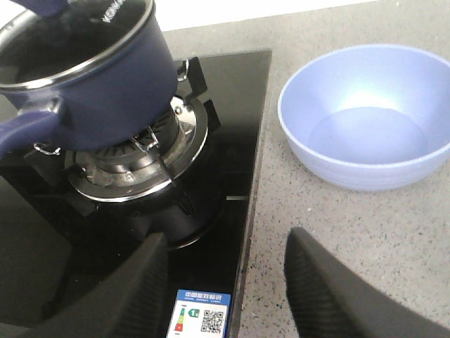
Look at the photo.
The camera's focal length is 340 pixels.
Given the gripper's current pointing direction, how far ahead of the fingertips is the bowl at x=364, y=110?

approximately 25.5 cm

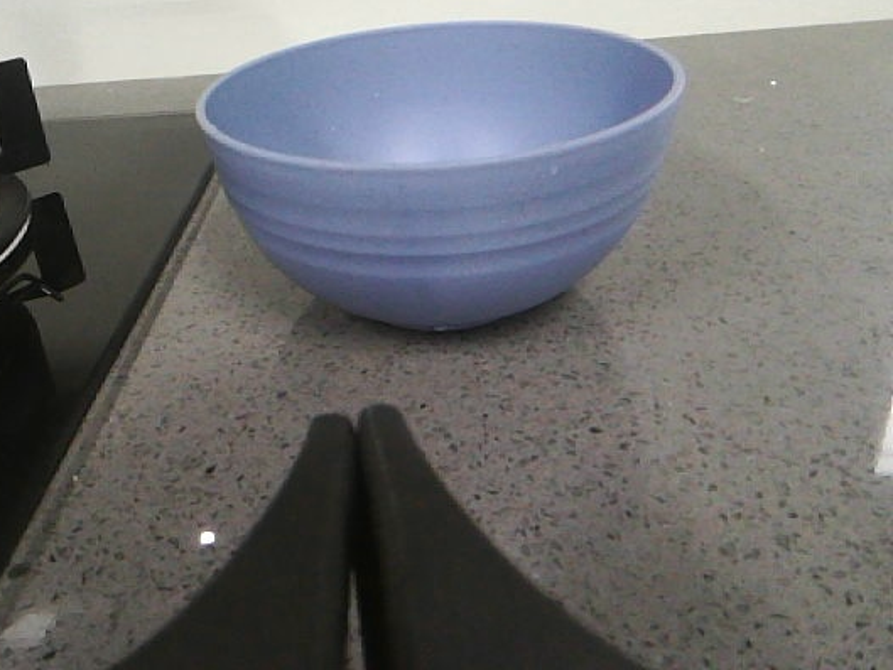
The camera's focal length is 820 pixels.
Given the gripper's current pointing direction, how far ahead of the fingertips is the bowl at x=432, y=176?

approximately 9.2 cm

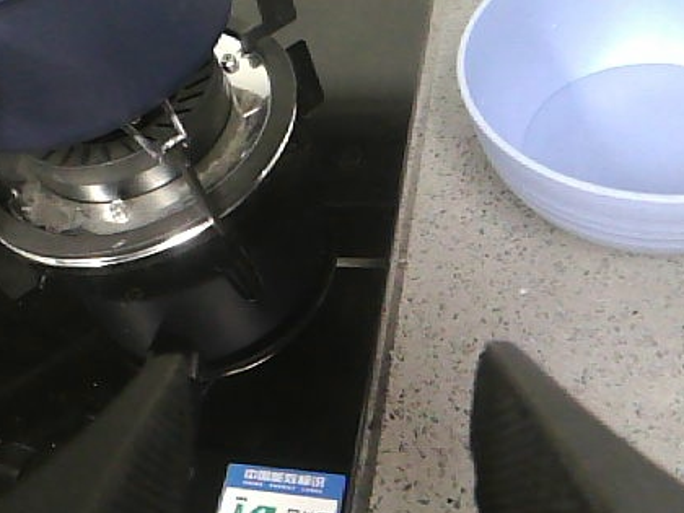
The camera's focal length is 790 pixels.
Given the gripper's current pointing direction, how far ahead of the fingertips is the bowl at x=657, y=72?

approximately 26.4 cm

